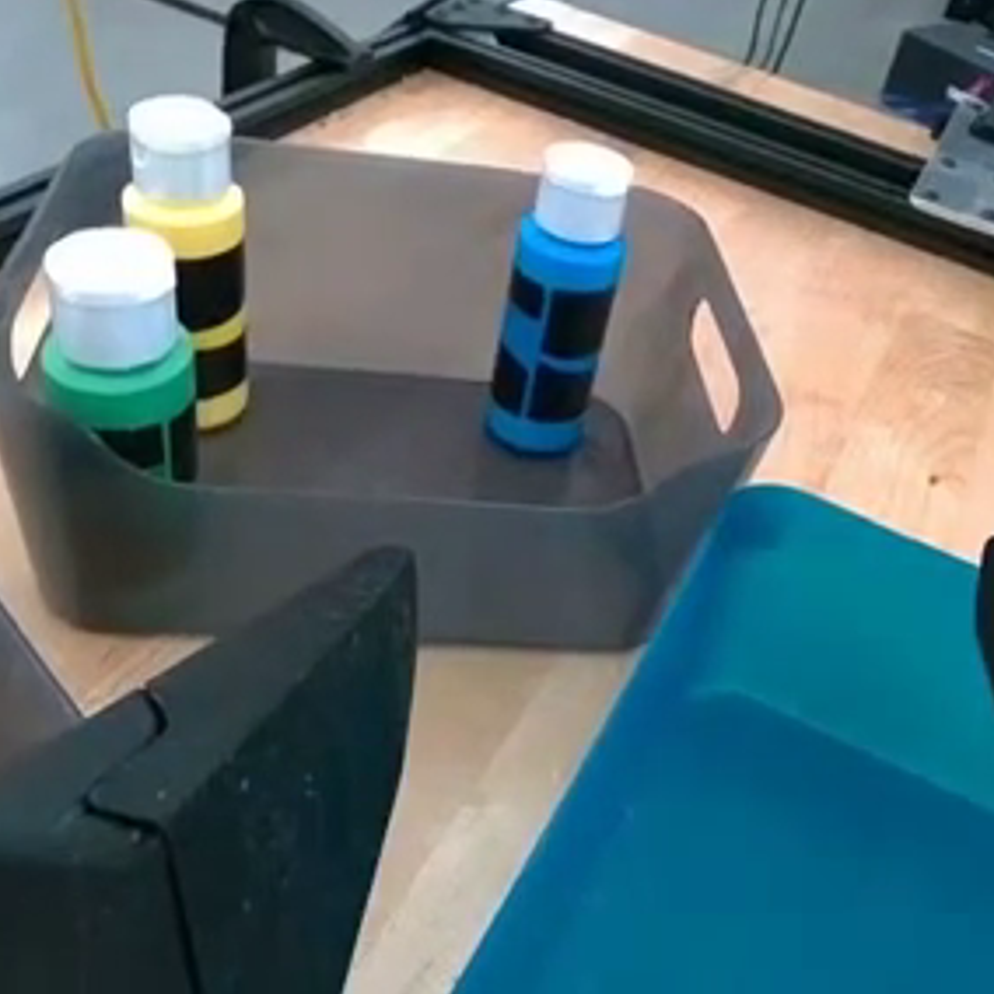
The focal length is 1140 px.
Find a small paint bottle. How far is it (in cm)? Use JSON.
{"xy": [113, 355], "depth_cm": 25.1}
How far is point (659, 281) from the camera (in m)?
0.383
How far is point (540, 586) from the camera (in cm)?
29.9
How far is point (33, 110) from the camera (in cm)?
232.4
